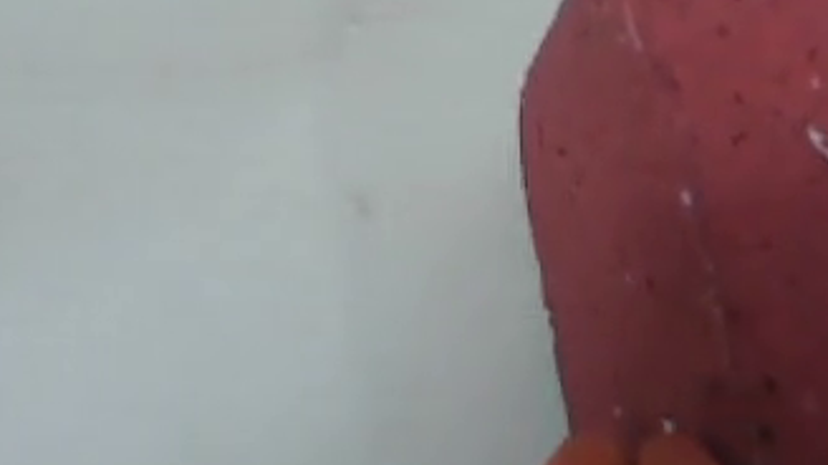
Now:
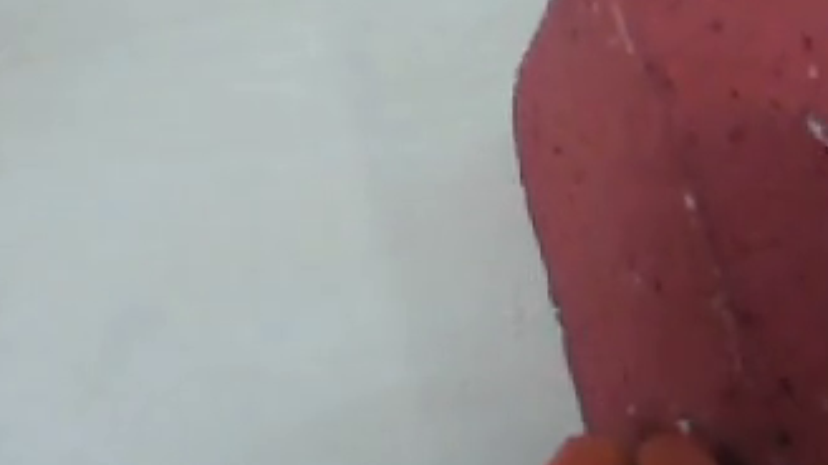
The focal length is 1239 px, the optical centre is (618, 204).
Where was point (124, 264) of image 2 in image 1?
[443, 197]
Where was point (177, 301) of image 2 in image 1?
[486, 234]
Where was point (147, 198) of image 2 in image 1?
[462, 143]
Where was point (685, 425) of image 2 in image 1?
moved
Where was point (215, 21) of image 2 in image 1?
out of view
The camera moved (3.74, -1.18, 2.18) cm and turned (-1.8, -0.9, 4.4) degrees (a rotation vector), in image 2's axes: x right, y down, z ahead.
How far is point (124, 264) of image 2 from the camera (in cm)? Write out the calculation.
In image 1: (443, 197)
Lens distortion: small
With the camera's turn undone = (443, 197) rotated by (1.8, 0.9, -4.4) degrees = (461, 171)
Parallax in x = 461 − 124 = 337 px
Pixels from centre = 461 − 618 = -157 px
Depth = (focal length × move right − pixels from centre × move ahead) ÷ parallax = (1239 × 3.74 − (-157) × 2.18) ÷ 337 = (4633.86 − (-342.26)) ÷ 337 = 4976.12 ÷ 337 = 14.8 cm
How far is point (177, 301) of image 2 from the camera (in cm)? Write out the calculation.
In image 1: (486, 234)
Lens distortion: small
With the camera's turn undone = (486, 234) rotated by (1.8, 0.9, -4.4) degrees = (507, 204)
Parallax in x = 507 − 177 = 330 px
Pixels from centre = 507 − 618 = -111 px
Depth = (focal length × move right − pixels from centre × move ahead) ÷ parallax = (1239 × 3.74 − (-111) × 2.18) ÷ 330 = (4633.86 − (-241.98)) ÷ 330 = 4875.84 ÷ 330 = 14.8 cm
